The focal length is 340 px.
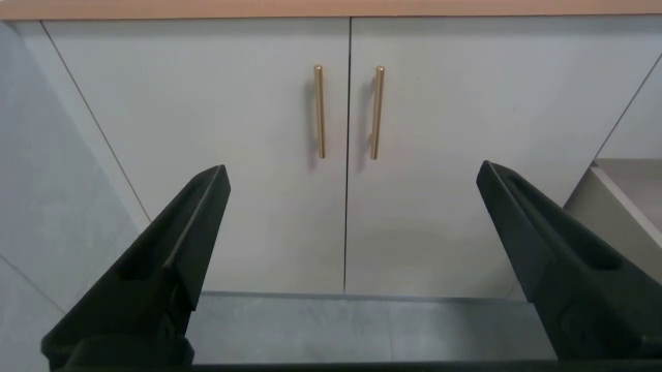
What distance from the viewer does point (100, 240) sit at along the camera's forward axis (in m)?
0.58

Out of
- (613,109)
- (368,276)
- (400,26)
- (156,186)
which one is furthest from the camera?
(368,276)

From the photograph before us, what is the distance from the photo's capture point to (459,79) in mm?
444

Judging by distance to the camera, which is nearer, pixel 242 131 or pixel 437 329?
pixel 242 131

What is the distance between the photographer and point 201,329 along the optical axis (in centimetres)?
89.7

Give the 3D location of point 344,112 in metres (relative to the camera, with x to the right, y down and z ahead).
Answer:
(0.023, -0.109, 0.479)

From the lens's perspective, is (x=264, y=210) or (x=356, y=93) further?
(x=264, y=210)

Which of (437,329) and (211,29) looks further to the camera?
(437,329)

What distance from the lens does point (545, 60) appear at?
0.42m

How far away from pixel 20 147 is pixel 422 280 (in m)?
0.78

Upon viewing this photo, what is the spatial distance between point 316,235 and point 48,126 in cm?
46.2

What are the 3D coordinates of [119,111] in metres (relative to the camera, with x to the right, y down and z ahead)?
(-0.302, -0.112, 0.481)

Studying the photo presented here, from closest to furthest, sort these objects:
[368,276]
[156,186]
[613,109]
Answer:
[613,109] → [156,186] → [368,276]

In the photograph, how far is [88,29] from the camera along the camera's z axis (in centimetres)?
40.3

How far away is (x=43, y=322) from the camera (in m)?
0.49

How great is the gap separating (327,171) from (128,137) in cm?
31.2

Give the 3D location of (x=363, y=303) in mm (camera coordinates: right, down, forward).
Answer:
(97, 322, 939)

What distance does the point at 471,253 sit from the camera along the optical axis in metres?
0.73

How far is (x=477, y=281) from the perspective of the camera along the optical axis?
31.78 inches

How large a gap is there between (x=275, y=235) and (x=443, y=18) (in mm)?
477

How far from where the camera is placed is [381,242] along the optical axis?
698 millimetres

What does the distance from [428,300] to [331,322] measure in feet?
0.92

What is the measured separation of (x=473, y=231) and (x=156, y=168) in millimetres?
601
